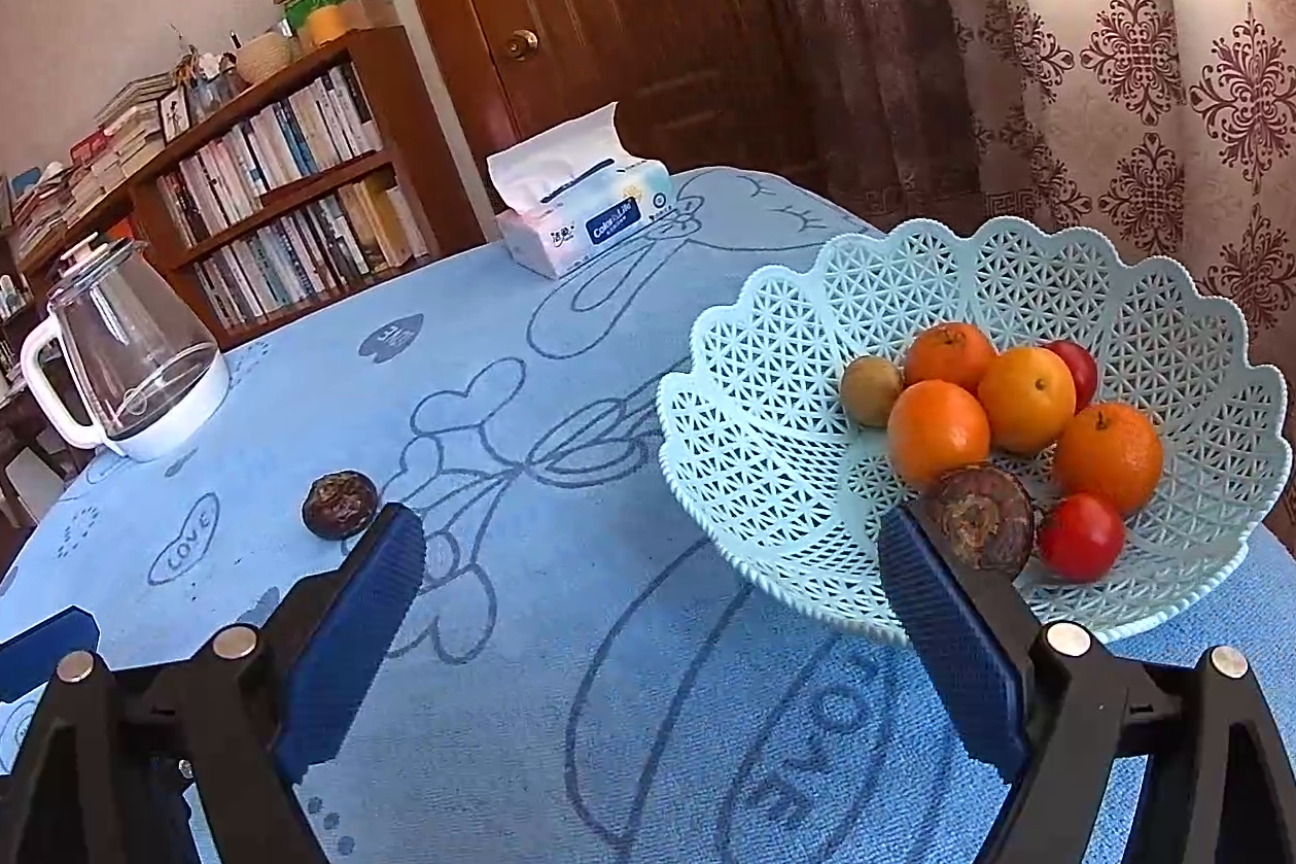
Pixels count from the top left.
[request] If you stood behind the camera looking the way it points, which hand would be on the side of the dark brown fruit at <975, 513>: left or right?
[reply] right
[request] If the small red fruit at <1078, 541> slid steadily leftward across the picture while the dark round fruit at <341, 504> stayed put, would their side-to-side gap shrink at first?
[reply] yes
